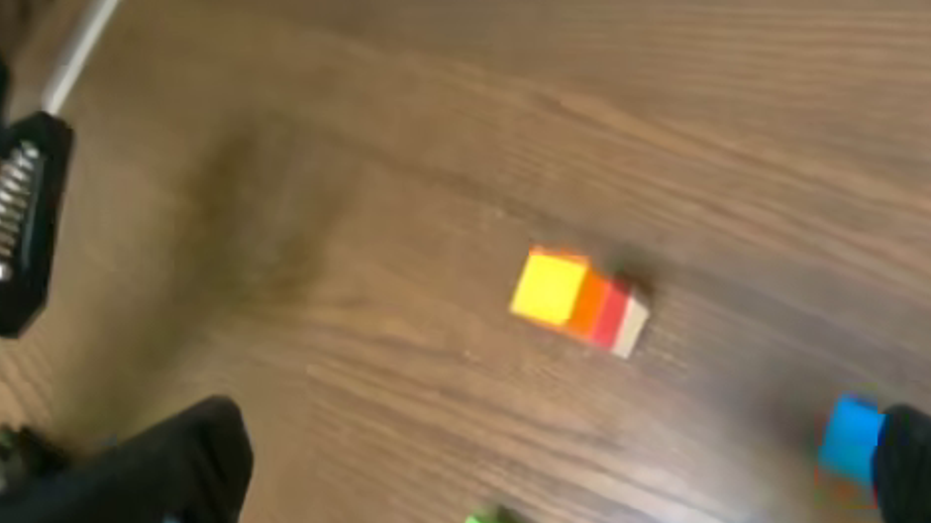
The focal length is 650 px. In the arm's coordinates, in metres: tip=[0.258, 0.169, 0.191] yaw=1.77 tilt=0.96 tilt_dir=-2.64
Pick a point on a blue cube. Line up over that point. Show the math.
Blue cube: at (852, 436)
Where the gripper would land: (752, 492)
Offset right in the image ≈ 0.041 m
Offset up in the image ≈ 0.018 m
Image right, in the arm's axes = (cos(yaw), sin(yaw)) = (cos(1.77), sin(1.77)) = (-0.198, 0.980)
Image up, in the arm's axes = (-sin(yaw), cos(yaw)) = (-0.980, -0.198)
Move = offset right × image right + offset up × image up = 0.041 × (-0.198, 0.980) + 0.018 × (-0.980, -0.198) = (-0.026, 0.037) m
Target = tip + move = (0.258, 0.169) + (-0.026, 0.037) = (0.232, 0.206) m
Length of the move = √((-0.026)² + 0.037²) = 0.045 m
Lined up already (within 0.02 m)? 0.045 ≥ 0.02, so no
